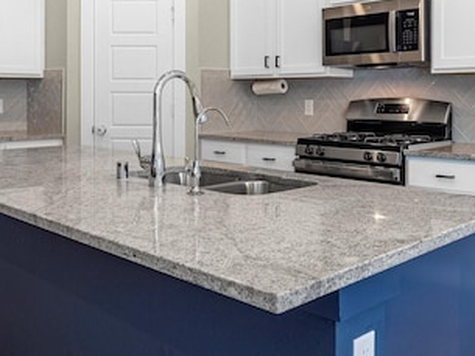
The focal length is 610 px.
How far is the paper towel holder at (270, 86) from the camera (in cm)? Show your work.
Edge pixels: (250, 88), (289, 86)
Physical size ~ 29.5 cm
Apparent size = sqrt((289 - 250)**2 + (88 - 86)**2) = 39 px
Depth = focal length * physical size / apparent size = 610 * 29.5 / 39 = 461.4 cm
